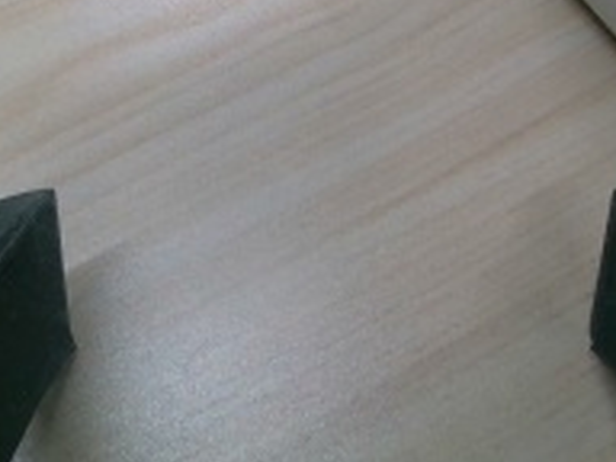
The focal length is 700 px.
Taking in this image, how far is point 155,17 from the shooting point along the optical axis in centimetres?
13.5

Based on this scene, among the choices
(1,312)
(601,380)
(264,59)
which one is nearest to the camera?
(1,312)

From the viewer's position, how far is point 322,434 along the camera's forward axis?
0.348 ft

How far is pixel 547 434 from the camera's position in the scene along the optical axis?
0.109 m

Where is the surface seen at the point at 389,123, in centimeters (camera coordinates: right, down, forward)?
(1.5, -2.0, 12.9)

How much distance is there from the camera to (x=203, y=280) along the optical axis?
115mm

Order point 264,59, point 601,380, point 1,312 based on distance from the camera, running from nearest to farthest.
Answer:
1. point 1,312
2. point 601,380
3. point 264,59

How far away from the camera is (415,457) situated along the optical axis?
4.16 inches

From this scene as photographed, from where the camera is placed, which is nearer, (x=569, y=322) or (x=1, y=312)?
(x=1, y=312)

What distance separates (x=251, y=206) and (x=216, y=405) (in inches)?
1.33

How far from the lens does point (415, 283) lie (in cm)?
11.7

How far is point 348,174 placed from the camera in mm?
124

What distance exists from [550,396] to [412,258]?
3.0 cm

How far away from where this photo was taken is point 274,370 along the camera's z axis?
0.109 meters

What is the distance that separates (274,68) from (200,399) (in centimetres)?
6.3

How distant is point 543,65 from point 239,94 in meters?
0.060

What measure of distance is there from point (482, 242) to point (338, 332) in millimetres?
30

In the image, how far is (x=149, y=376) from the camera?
0.108m

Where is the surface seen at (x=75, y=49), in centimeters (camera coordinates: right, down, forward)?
(-4.5, -3.5, 13.1)

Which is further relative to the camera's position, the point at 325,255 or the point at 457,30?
the point at 457,30

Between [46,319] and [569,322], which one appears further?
[569,322]

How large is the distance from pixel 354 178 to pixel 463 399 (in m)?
0.041

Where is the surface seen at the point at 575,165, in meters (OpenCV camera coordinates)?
(0.048, -0.012, 0.129)
